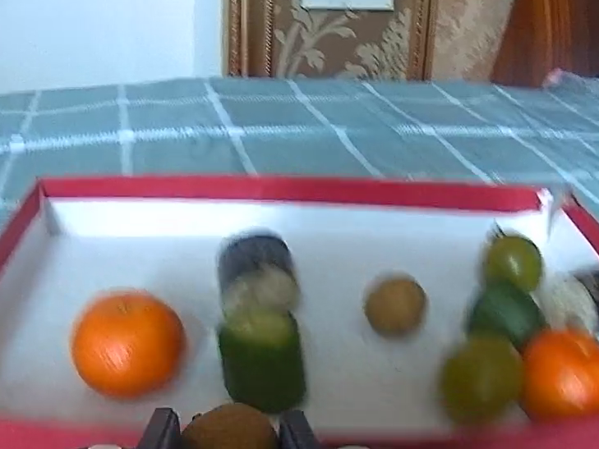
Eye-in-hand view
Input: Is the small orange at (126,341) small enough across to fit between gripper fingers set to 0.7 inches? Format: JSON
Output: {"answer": false}
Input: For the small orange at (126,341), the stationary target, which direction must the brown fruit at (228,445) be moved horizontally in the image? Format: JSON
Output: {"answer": "left"}
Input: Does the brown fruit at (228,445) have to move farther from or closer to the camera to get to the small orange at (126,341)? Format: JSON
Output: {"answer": "farther"}
